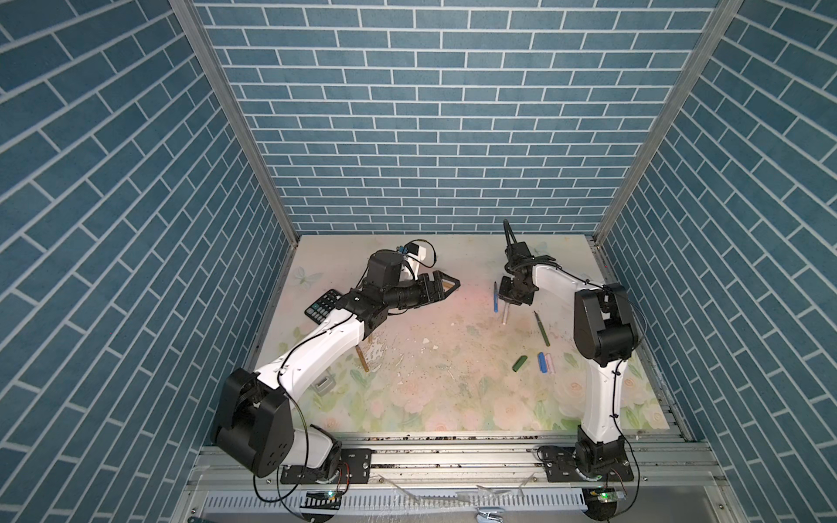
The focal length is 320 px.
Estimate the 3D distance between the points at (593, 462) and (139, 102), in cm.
114.4
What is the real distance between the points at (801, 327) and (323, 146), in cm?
118.5
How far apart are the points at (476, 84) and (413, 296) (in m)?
0.588
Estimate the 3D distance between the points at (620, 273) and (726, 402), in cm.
51.0
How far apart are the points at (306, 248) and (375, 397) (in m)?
0.648
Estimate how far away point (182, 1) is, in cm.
69.2
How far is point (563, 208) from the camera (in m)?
1.169
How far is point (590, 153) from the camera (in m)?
1.004
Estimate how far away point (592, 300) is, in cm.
58.0
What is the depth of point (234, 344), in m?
0.908
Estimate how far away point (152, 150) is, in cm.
64.2
